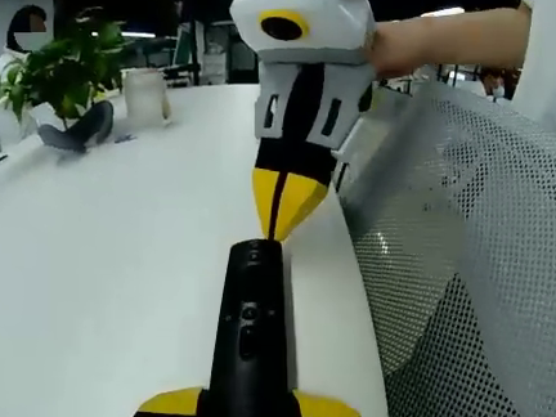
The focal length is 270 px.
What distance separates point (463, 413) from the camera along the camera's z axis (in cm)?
8.7

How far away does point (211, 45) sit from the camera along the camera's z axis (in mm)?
5089

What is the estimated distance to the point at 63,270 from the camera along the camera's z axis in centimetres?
17.1

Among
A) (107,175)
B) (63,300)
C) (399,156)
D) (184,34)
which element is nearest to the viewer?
(63,300)

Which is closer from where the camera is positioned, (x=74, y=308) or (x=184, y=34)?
(x=74, y=308)

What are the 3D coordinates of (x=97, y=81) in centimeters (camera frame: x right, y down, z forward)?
(-37.2, -29.7, 44.9)

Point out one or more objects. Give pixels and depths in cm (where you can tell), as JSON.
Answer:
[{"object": "white table", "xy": [58, 310], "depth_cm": 13.7}, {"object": "potted plant", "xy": [64, 72], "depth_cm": 37.8}, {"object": "clear jar", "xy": [144, 95]}, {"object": "long black remote", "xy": [249, 336], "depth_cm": 11.9}]

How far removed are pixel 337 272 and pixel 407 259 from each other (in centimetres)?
5.4

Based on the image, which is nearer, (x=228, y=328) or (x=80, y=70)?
(x=228, y=328)

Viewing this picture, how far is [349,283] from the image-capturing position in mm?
186

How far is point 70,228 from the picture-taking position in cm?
22.1

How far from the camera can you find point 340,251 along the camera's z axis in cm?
21.7

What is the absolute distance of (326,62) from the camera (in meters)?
0.149

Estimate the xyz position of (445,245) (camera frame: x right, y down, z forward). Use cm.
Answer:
(11.3, 1.9, 15.7)

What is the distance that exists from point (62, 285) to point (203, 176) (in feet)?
0.668

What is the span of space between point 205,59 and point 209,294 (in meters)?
6.324

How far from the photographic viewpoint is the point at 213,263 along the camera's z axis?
0.194 m

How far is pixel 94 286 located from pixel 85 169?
29.2cm
